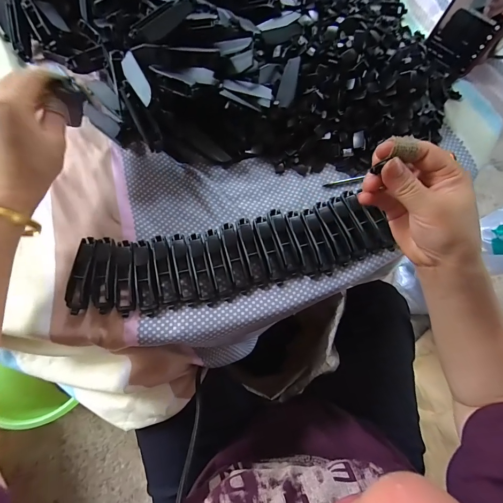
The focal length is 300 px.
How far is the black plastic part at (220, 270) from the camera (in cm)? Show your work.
Edges: (211, 230), (223, 299)
Real size ≈ 7.4 cm
Size in the image = √((223 - 211)² + (299 - 230)²) = 70 px
Depth = focal length × real size / size in the image = 300 × 7.4 / 70 = 31.7 cm
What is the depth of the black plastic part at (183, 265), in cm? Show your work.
Edges: (176, 234), (189, 303)
Real size ≈ 7.2 cm
Size in the image = √((189 - 176)² + (303 - 234)²) = 70 px
Depth = focal length × real size / size in the image = 300 × 7.2 / 70 = 30.9 cm
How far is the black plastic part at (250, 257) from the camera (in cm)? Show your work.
Edges: (242, 219), (260, 287)
Real size ≈ 7.4 cm
Size in the image = √((260 - 242)² + (287 - 219)²) = 70 px
Depth = focal length × real size / size in the image = 300 × 7.4 / 70 = 31.7 cm
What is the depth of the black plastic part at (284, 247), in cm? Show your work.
Edges: (273, 210), (295, 276)
Real size ≈ 7.5 cm
Size in the image = √((295 - 273)² + (276 - 210)²) = 70 px
Depth = focal length × real size / size in the image = 300 × 7.5 / 70 = 32.1 cm
